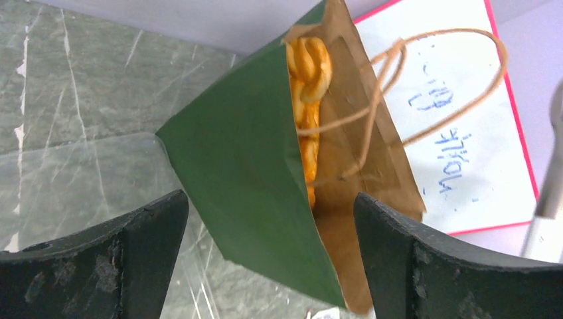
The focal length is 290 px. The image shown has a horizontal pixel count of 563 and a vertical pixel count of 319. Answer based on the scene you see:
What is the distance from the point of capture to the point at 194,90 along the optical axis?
0.44m

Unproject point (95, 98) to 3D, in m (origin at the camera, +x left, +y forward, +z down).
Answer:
(0.235, 0.361, -0.079)

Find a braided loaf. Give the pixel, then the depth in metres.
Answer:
[307,66], 0.279 metres

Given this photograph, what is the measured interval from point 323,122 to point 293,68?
2.62 inches

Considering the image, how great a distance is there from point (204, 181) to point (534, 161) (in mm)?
523

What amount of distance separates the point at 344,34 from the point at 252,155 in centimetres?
14.1

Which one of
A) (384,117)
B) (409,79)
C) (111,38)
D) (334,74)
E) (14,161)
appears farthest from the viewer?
(409,79)

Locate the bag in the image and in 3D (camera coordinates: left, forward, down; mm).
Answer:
(245,179), at (30, 253, 16)

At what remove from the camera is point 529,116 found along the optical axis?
18.46 inches

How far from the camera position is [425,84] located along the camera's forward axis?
0.44 meters

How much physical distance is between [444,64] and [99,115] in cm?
48.7

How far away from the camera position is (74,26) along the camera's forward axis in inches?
14.25

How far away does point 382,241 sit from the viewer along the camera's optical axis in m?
0.11

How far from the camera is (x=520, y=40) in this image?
477 mm

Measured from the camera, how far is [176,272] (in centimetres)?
37.8

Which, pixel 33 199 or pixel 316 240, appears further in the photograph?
pixel 33 199

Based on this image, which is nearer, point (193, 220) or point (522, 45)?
point (193, 220)

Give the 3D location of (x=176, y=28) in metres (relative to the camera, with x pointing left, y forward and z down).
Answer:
(0.157, 0.432, -0.201)

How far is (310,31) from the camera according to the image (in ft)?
0.90
